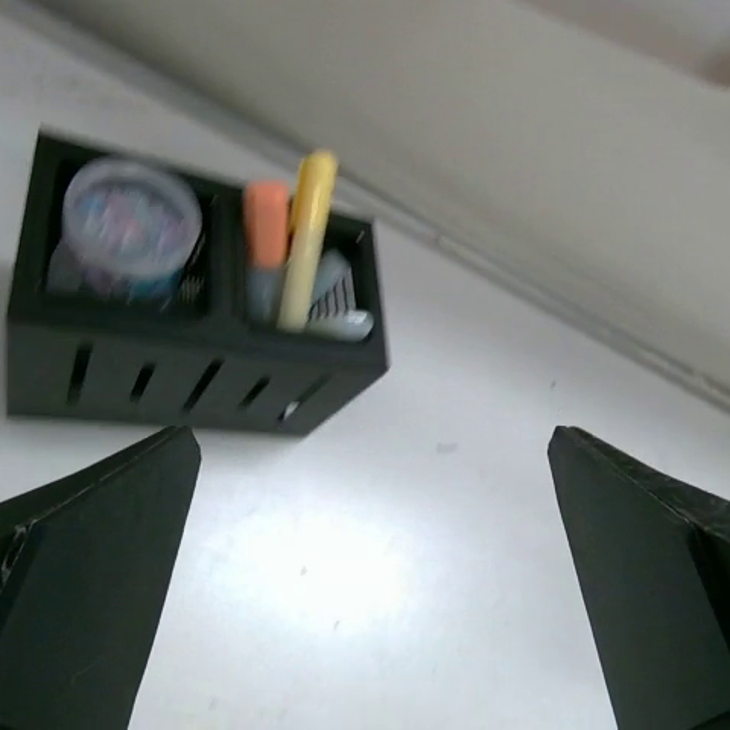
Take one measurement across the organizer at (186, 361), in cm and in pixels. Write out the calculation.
Physical size: about 15.2 cm
Edge pixels: (190, 424), (208, 180)
Apparent size = sqrt((208 - 190)^2 + (424 - 180)^2) = 245 px
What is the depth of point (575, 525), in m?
0.131
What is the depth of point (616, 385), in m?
0.668
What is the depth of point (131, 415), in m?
0.364
